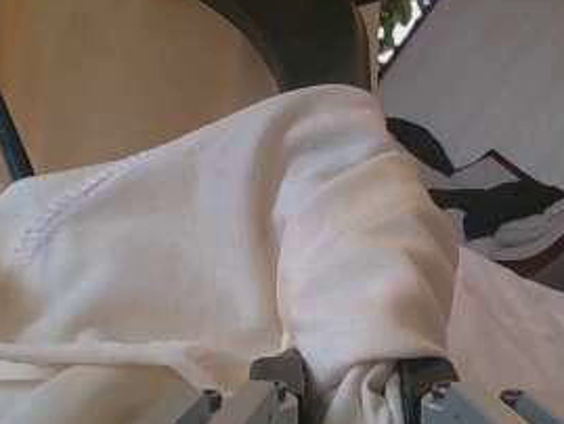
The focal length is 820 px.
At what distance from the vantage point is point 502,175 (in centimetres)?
398.5

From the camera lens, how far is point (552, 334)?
1015 millimetres

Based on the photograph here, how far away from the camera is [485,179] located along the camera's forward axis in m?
4.010

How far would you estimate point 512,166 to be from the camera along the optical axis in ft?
13.289

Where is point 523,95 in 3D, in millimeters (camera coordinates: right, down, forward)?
(1241, -598, 4164)

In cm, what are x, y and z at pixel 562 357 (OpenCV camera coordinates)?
(32.2, 16.7, 93.5)

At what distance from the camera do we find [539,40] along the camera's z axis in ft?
13.709

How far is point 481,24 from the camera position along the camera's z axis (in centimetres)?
445.3

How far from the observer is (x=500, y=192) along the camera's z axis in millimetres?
3460

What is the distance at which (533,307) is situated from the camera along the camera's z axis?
109.3cm

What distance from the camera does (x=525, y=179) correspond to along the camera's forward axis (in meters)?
3.906
